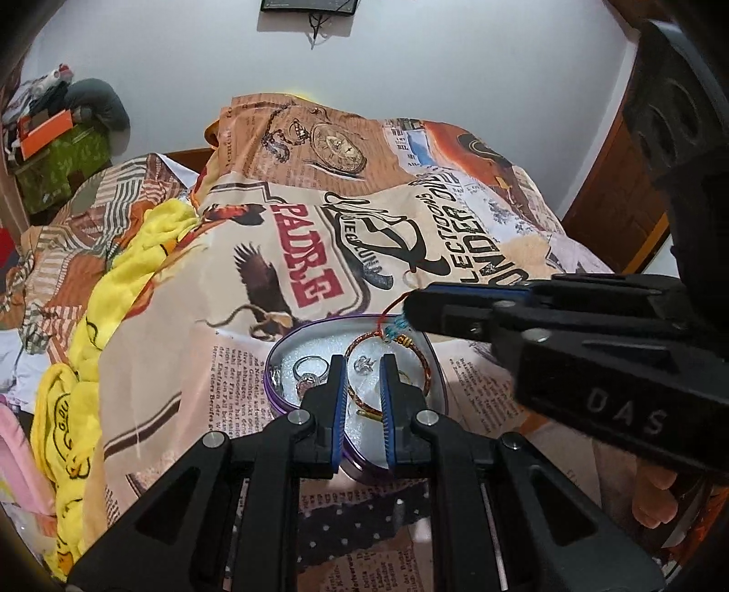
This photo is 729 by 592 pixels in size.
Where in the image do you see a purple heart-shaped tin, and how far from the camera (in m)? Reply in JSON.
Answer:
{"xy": [279, 360], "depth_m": 0.149}

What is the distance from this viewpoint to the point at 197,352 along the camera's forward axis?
0.484 feet

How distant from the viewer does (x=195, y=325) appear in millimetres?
158

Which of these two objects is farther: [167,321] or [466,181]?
[466,181]

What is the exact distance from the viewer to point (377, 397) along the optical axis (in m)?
0.147

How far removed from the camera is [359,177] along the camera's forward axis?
496mm

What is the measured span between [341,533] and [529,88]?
1.927 m

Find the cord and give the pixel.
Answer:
(390, 318)

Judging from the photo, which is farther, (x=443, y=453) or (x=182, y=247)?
(x=182, y=247)

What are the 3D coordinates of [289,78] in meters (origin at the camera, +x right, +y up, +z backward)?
(-0.349, 0.995, -0.971)

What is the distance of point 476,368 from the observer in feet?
0.617

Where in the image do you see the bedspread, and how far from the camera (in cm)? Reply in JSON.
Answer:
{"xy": [455, 219], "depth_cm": 32.7}

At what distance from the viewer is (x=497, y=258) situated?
0.281 m

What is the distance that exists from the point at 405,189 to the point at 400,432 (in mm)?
386

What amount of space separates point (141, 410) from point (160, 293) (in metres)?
0.091

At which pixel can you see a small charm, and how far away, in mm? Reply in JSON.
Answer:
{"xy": [364, 362], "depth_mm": 163}

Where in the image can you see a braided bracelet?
[426, 364]

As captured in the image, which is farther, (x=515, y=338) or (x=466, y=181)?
(x=466, y=181)

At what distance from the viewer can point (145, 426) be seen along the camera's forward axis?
129 mm

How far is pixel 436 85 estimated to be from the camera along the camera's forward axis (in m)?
1.101

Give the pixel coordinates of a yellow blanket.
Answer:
(118, 282)

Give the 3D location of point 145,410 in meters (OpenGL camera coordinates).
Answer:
(-0.150, -0.080, -0.134)

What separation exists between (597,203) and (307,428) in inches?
91.66
